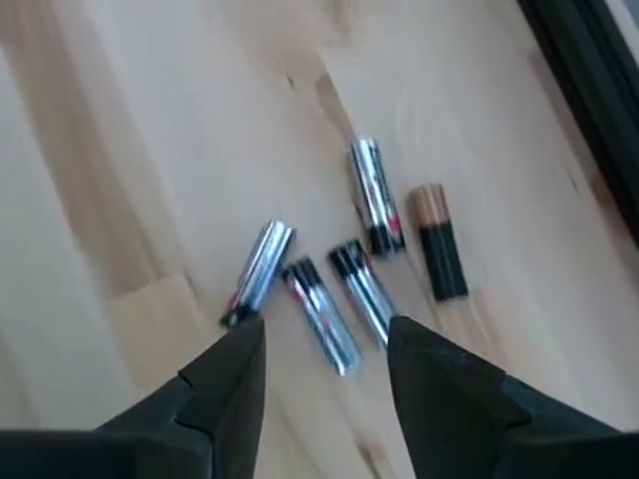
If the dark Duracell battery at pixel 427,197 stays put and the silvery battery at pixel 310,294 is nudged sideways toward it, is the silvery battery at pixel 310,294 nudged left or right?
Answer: right
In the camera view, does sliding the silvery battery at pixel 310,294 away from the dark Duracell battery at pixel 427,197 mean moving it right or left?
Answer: left
